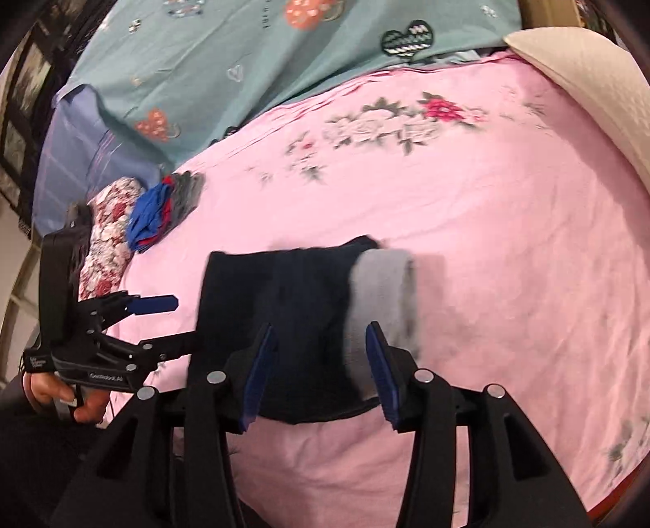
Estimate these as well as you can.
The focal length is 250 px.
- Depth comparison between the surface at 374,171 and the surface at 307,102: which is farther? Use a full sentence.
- Of the surface at 374,171 and the surface at 307,102, the more distant from the viewpoint is the surface at 307,102.
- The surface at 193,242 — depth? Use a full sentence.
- The surface at 193,242 appears at a camera distance of 44.7 centimeters.
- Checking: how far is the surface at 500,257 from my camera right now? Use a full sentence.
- From where the picture was taken, the surface at 500,257 is about 18.8 centimeters away.
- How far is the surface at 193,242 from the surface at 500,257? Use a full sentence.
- Going straight from the surface at 193,242 to the surface at 500,257 covers 49.0 centimeters.
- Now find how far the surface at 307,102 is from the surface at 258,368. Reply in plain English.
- Straight-line distance, the surface at 258,368 to the surface at 307,102: 56.8 centimeters.
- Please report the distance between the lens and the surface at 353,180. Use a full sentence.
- In camera coordinates, the surface at 353,180 has a depth of 32.2 centimeters.
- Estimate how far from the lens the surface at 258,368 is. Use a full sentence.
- The z-distance from the camera to the surface at 258,368 is 8.7 centimeters.
